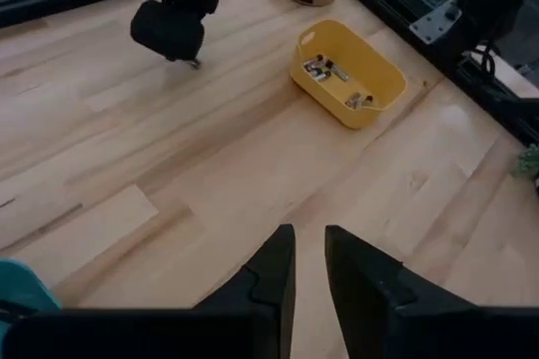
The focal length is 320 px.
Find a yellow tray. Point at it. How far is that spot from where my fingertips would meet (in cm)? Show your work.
Where the fingertips would meet: pixel (309, 238), depth ≈ 11.0 cm
Yellow tray: pixel (329, 40), depth ≈ 48.1 cm
Ahead = object depth − fingertip depth = 48.1 − 11.0 = 37.1 cm
Right of the fingertips ≈ 6.5 cm
Down from the fingertips ≈ -23.1 cm
Distance = √(ahead² + right² + down²) = √(37.1² + 6.5² + (-23.1)²) = 44.2 cm
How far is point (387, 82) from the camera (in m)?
0.472
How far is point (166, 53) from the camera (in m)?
0.316
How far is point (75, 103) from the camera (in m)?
0.356
